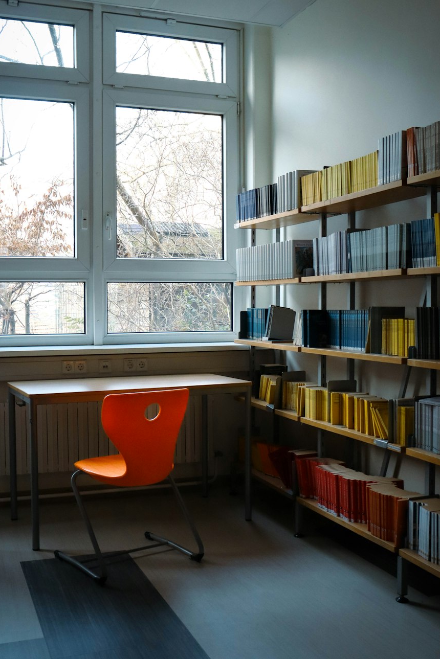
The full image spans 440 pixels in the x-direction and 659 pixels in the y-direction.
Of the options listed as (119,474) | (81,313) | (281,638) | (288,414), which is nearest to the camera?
(281,638)

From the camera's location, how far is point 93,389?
3481 millimetres

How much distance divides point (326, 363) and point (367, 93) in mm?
1523

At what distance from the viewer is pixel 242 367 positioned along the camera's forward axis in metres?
4.70

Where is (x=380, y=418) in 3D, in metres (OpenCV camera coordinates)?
(0.75, 0.41, 3.12)

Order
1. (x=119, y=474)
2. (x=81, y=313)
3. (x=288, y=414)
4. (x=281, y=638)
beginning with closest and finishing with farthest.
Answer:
(x=281, y=638), (x=119, y=474), (x=288, y=414), (x=81, y=313)

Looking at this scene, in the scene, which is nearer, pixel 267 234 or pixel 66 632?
pixel 66 632

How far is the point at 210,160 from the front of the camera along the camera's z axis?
488cm

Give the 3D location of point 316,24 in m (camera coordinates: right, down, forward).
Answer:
(0.59, -1.85, 4.09)

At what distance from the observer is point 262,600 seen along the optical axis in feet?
9.34

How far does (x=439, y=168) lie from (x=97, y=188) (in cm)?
253

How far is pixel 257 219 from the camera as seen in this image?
4129 mm

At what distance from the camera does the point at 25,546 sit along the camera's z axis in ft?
11.5

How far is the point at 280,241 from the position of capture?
14.8 ft

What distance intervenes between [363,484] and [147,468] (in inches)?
40.1

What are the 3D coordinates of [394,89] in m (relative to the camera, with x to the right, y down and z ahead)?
(0.87, -1.20, 3.38)

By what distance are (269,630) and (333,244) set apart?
1.85 metres

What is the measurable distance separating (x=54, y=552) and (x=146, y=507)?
88 cm

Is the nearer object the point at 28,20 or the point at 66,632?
the point at 66,632

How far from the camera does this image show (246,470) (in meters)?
3.97

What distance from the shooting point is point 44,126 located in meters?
4.46

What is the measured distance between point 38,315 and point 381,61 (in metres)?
2.61
